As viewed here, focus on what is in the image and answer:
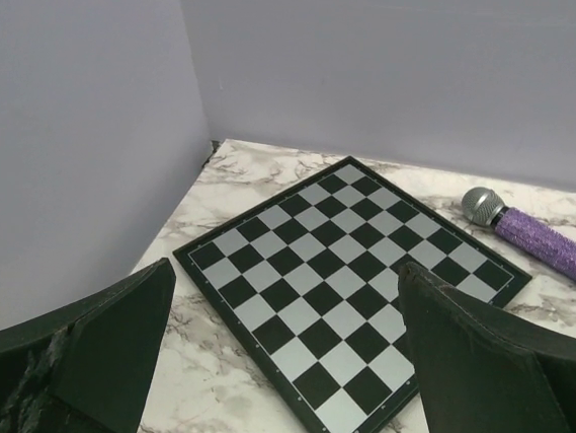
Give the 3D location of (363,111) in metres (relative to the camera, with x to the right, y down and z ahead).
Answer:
(0.119, -0.165, 0.618)

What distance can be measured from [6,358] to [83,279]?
0.47 m

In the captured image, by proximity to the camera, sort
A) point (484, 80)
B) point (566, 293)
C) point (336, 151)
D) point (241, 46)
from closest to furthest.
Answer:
point (566, 293) < point (484, 80) < point (241, 46) < point (336, 151)

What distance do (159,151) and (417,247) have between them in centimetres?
39.7

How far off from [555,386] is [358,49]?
566 mm

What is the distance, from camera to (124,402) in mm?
110

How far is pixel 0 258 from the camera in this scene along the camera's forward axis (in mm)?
383

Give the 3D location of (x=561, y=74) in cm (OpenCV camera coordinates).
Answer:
(35.1, -18.2, 49.4)

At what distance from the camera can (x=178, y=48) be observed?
0.60 metres

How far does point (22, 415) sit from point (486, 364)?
88mm

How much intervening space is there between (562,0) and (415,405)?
477mm

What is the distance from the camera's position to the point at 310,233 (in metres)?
0.53

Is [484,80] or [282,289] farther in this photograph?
[484,80]

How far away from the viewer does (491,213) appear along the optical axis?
0.52m

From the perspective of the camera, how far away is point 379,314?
0.44 meters

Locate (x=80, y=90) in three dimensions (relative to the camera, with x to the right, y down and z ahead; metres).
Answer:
(-0.227, -0.137, 0.439)

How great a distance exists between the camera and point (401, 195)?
0.57 metres

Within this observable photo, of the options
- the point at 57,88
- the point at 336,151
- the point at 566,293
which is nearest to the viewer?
the point at 57,88

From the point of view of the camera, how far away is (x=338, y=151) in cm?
68.5

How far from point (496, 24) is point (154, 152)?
1.601 ft

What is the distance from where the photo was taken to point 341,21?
1.759ft

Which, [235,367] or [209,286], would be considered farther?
[209,286]

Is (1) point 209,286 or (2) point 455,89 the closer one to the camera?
(1) point 209,286
